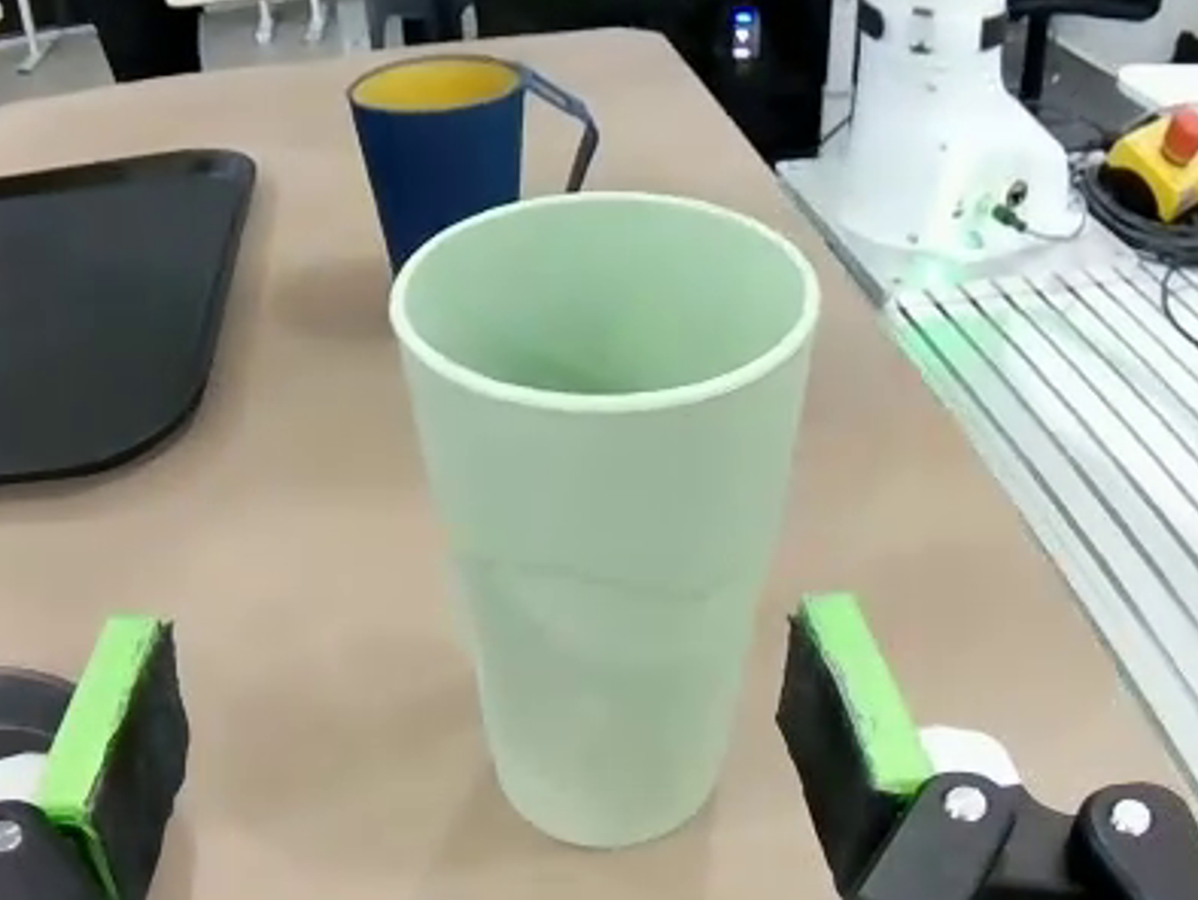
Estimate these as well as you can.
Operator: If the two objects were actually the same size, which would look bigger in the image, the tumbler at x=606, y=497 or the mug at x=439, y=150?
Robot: the tumbler
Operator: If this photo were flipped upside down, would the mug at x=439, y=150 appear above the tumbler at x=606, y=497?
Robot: no
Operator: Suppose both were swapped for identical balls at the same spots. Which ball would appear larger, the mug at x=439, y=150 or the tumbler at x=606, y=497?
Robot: the tumbler
